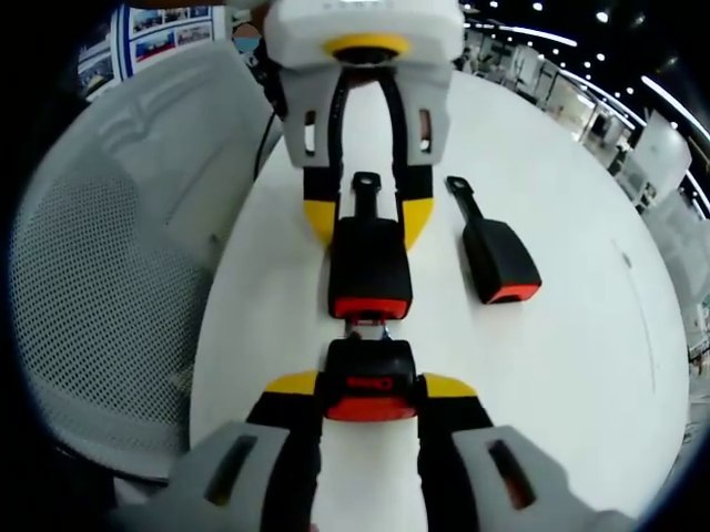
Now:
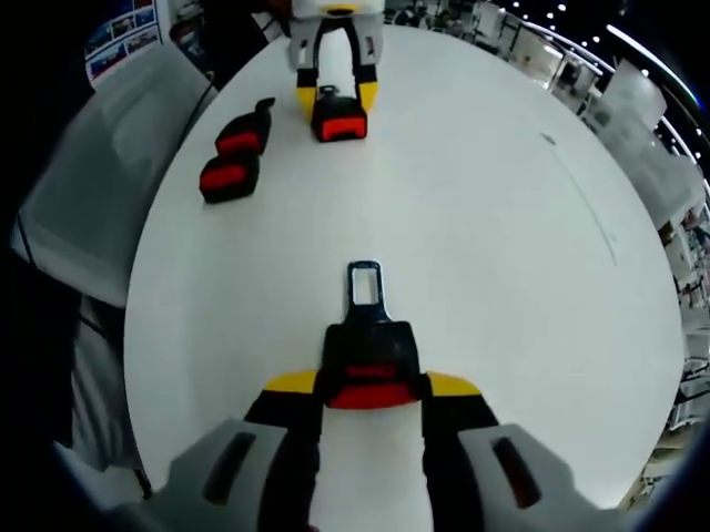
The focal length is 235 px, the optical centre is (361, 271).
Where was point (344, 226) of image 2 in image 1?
hidden
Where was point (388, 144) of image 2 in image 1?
[539, 314]
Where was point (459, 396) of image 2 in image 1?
on the gripper
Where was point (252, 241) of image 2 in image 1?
[408, 469]
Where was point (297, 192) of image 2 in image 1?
hidden
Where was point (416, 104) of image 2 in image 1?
[545, 230]
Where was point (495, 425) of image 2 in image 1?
on the gripper
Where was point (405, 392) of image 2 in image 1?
on the gripper
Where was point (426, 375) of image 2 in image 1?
on the gripper
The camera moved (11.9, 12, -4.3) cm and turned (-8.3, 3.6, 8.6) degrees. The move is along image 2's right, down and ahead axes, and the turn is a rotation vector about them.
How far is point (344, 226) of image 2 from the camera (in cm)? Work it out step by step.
In image 1: hidden, so can't triangulate
Depth ~ 16.9 cm
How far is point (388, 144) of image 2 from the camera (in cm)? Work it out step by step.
In image 1: (539, 314)
Lens distortion: too large to triangulate
Depth ~ 21.2 cm
